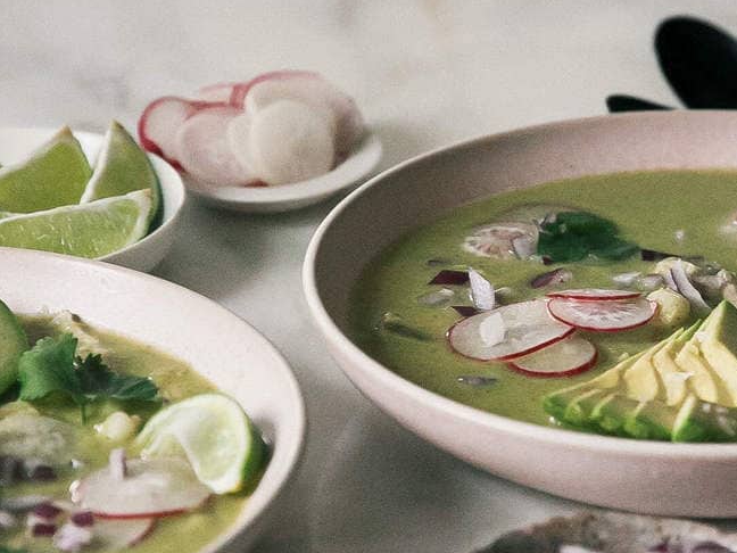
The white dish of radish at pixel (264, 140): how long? ~7 cm
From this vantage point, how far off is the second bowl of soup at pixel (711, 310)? ~77 cm
